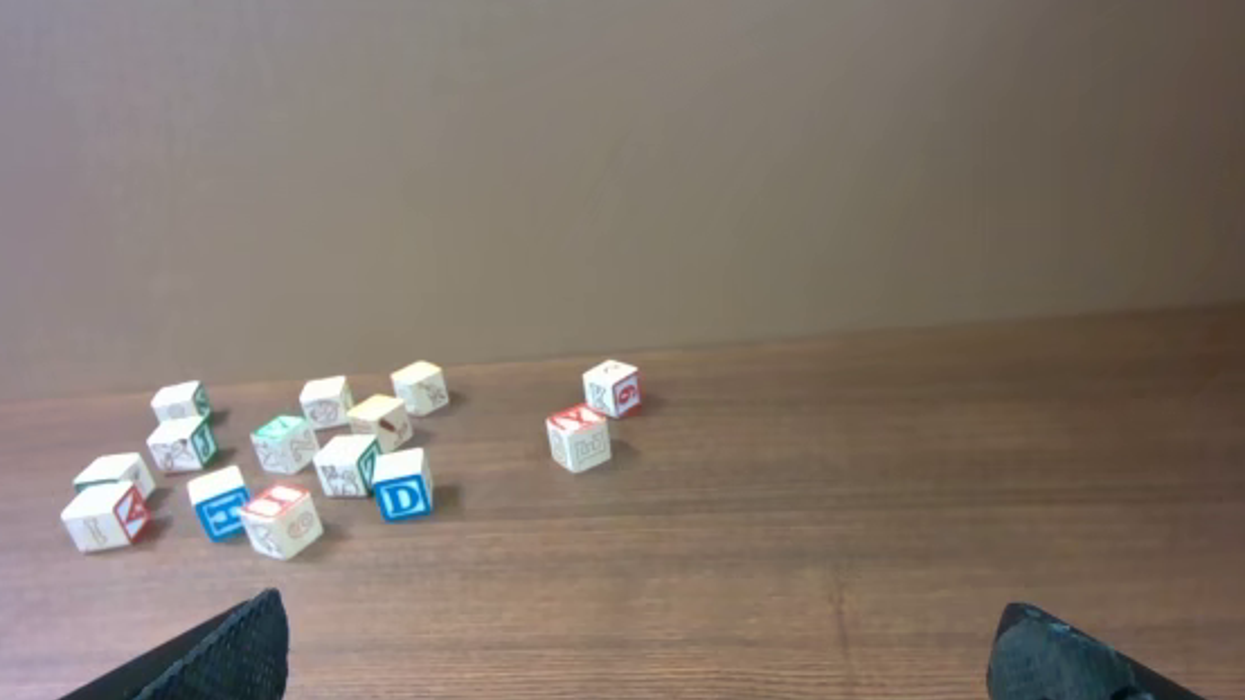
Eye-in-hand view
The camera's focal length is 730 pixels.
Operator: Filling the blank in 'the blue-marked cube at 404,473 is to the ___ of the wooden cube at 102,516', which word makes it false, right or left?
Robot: left
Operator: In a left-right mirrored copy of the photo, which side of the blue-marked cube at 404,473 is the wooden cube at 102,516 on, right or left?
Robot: right
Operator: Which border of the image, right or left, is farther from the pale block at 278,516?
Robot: right
